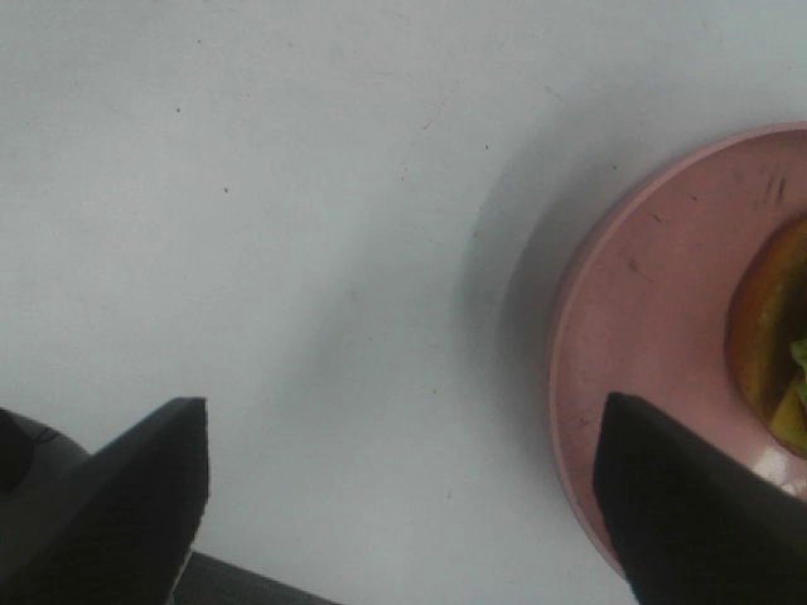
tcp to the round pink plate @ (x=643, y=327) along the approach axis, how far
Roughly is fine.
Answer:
That'd be 14 centimeters.
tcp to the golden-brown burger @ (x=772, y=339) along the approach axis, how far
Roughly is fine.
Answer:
That'd be 11 centimeters.
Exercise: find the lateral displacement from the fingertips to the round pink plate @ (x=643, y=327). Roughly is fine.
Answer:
11 centimeters to the right to line up with the round pink plate @ (x=643, y=327).
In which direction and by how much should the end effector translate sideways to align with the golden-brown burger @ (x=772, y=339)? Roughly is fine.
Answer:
My estimate is 14 centimeters to the right.
